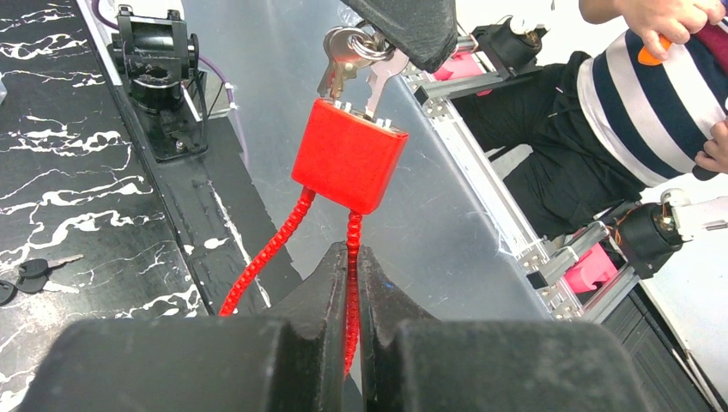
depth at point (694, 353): 1850 mm
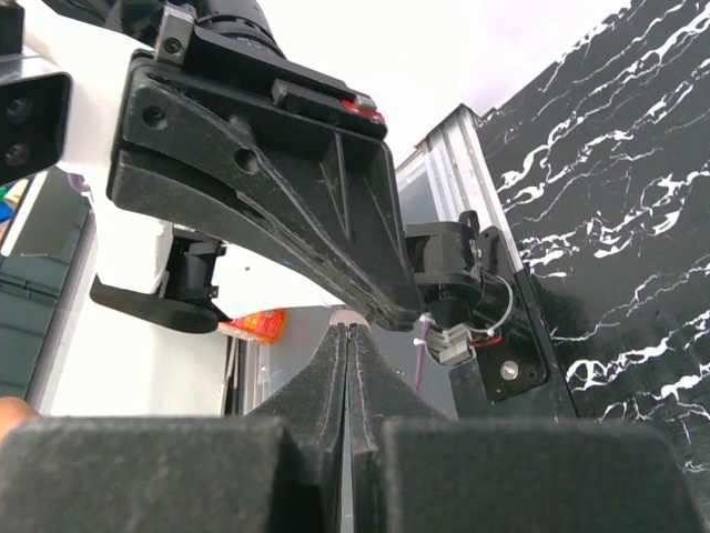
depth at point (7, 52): 150 mm
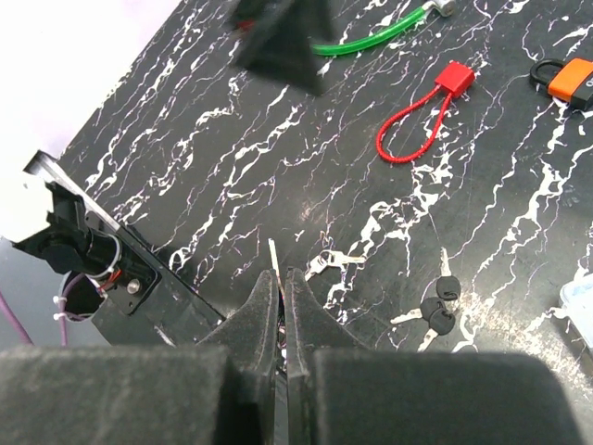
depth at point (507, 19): 488 mm
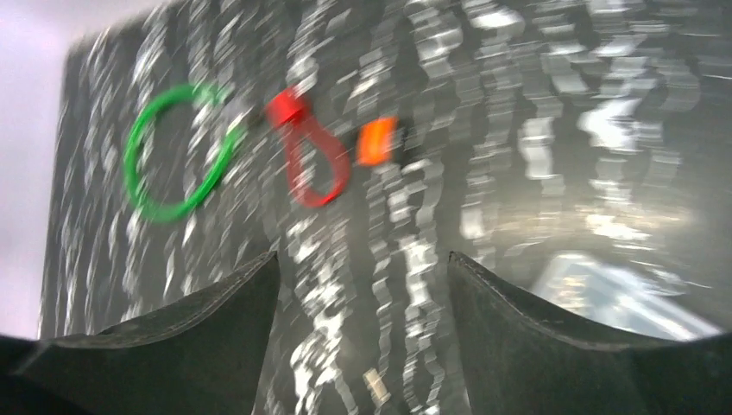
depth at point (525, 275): 305 mm
